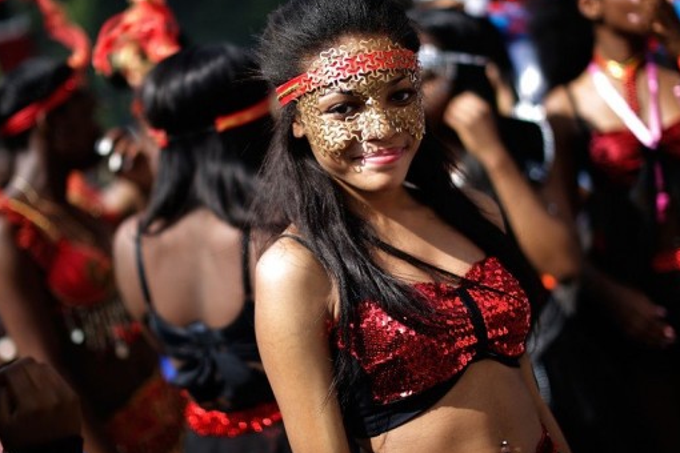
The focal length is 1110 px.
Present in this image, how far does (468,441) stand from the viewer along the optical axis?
7.40 feet

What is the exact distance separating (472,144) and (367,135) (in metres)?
1.32

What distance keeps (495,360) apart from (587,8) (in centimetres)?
199

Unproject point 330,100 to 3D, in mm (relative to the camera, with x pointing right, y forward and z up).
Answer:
(-21, 2300, 262)

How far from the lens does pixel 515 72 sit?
239 inches

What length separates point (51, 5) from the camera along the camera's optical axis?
5.17 m

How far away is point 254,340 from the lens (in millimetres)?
3039

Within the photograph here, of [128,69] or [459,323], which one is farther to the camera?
[128,69]

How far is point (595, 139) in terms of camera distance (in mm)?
3728

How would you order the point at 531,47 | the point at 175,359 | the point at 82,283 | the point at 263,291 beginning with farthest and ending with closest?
the point at 531,47, the point at 82,283, the point at 175,359, the point at 263,291

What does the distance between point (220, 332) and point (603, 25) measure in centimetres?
177

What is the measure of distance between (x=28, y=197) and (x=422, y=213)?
213 centimetres

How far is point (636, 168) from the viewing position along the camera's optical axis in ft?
12.0

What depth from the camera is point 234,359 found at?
3.06 metres

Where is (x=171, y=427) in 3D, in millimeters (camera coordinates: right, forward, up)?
(-618, 4058, -735)

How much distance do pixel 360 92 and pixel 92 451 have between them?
1918 mm

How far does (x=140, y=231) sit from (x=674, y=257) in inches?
67.5

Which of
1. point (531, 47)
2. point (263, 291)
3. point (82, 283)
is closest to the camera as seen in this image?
point (263, 291)

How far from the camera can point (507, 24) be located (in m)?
6.18

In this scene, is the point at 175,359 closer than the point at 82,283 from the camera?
Yes

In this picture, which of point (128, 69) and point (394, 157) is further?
point (128, 69)

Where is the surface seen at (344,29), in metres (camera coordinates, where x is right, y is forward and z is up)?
(0.01, 2.31, 0.41)

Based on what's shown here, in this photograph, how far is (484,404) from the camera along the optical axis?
227cm
